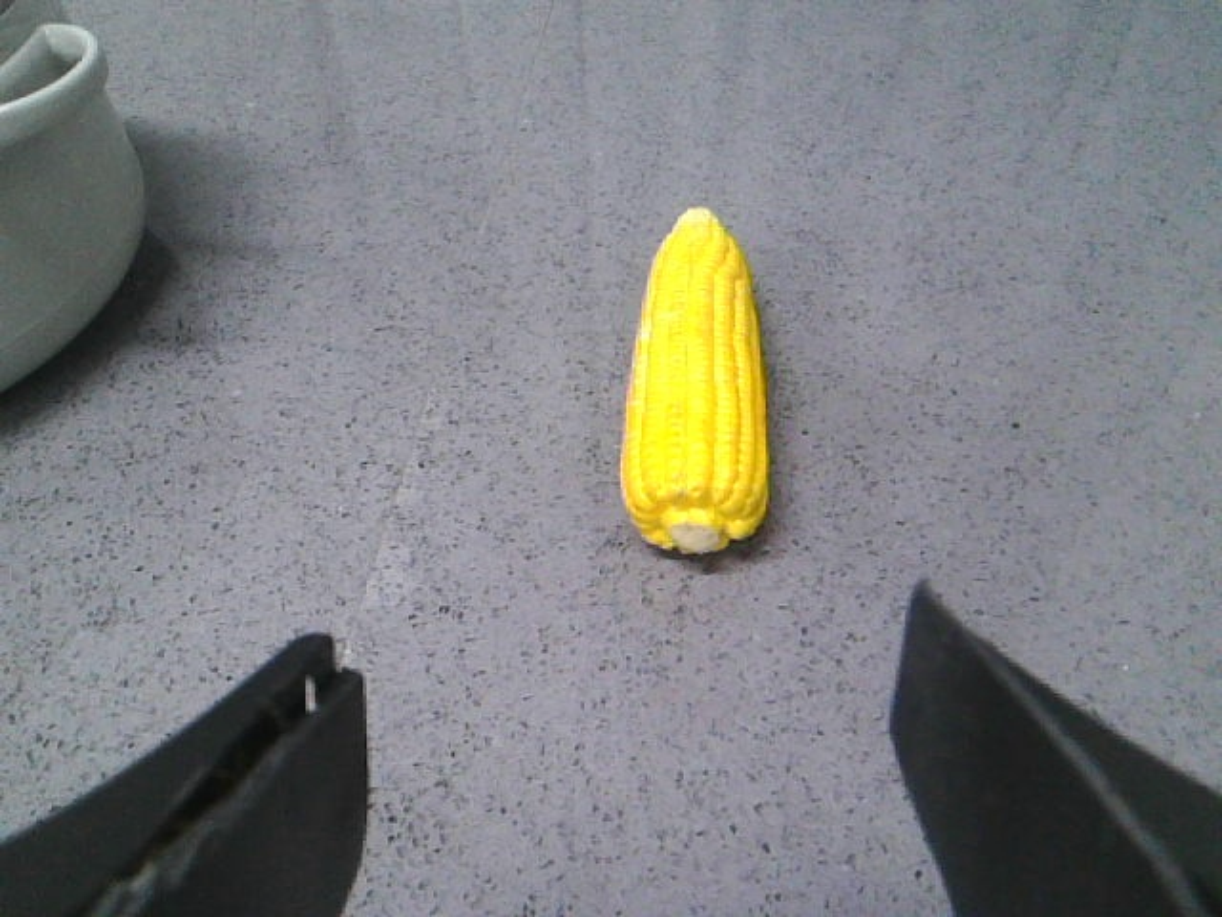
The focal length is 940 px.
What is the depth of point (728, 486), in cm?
30.6
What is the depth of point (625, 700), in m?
0.30
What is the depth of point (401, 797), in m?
0.28
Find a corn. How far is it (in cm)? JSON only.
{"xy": [694, 459], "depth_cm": 30.8}
